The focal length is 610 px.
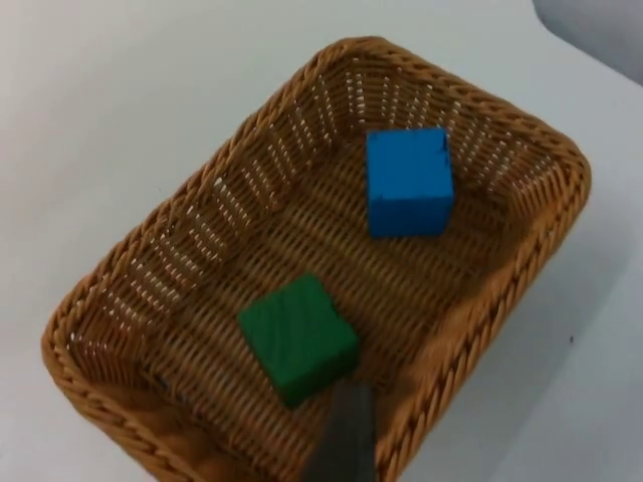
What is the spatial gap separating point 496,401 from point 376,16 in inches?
12.92

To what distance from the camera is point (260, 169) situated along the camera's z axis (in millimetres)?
395

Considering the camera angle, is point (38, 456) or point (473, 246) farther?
point (473, 246)

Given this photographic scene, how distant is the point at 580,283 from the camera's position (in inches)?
15.68

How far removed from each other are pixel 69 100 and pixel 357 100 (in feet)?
0.749

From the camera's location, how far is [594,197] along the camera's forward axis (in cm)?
42.8

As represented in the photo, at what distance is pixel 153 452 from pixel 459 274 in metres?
0.210

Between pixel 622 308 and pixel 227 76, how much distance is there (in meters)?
0.333

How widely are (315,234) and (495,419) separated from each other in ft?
0.524

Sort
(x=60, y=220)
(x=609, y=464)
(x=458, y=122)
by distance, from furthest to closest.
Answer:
(x=60, y=220) > (x=458, y=122) > (x=609, y=464)

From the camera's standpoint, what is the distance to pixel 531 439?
0.355 meters

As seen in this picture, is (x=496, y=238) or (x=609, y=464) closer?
(x=609, y=464)

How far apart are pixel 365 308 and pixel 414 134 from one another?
112 mm

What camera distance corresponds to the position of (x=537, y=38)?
1.626ft

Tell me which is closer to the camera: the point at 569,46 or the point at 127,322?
the point at 127,322

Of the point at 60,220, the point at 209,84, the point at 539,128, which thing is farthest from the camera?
the point at 209,84

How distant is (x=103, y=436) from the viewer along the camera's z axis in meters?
0.363

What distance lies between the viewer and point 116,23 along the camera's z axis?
1.705 feet

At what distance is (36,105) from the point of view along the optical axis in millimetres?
481

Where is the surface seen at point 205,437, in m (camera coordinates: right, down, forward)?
(-0.064, 0.100, 0.344)

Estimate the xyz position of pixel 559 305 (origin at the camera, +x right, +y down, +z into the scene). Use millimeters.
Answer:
(152, 30, 392)

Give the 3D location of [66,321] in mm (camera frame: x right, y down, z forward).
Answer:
(-135, 34, 328)

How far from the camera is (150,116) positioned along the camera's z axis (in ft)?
1.551
